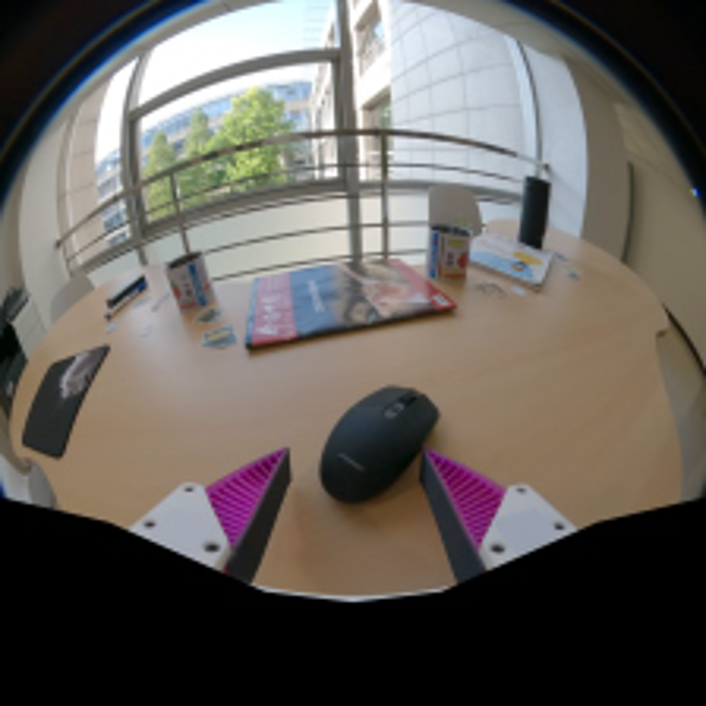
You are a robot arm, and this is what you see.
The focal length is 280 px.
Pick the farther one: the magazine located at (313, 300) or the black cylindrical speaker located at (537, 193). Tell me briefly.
The black cylindrical speaker is further.

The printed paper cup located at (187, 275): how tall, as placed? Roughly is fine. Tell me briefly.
It stands 8 centimetres high.

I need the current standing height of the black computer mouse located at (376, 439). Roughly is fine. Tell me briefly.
It stands 4 centimetres high.

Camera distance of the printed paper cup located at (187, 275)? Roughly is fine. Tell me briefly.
It's about 37 centimetres away.

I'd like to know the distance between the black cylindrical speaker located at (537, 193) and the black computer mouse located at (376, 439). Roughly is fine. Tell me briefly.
The distance is about 76 centimetres.

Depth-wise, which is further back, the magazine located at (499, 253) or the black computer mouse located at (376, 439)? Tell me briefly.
That would be the magazine.

